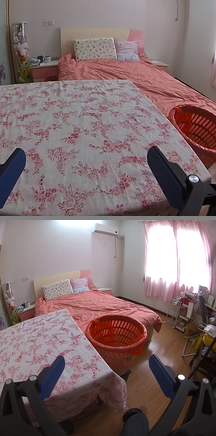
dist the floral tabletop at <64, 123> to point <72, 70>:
4.5 ft
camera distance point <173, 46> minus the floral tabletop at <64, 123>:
8.1 ft
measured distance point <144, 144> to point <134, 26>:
8.8 ft
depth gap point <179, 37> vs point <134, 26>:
1.2 ft
